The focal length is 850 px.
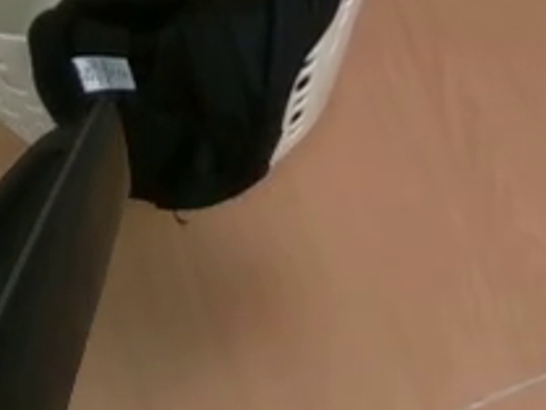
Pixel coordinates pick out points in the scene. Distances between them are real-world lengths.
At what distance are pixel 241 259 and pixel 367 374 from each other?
6.05 inches

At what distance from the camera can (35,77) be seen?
49.6cm

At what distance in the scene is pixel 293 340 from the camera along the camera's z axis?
74.7 centimetres

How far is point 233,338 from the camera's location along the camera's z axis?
0.753m

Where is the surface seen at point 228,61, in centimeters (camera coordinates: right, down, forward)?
(-2.3, -8.1, 47.4)

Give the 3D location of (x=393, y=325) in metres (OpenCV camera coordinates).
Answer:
(0.109, 0.106, 0.744)

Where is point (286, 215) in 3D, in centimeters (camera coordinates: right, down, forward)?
(1.6, 0.9, 79.0)

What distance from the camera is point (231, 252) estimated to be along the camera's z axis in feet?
2.565

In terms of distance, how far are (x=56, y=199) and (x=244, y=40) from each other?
1.095 feet

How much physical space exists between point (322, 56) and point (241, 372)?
306mm

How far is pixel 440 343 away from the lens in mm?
734

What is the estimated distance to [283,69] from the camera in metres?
0.467

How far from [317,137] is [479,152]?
157 millimetres

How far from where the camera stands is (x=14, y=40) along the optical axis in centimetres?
49.3

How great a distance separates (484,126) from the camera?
2.644 ft

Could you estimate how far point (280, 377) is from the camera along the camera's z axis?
2.417ft

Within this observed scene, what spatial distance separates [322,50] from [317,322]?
285 millimetres
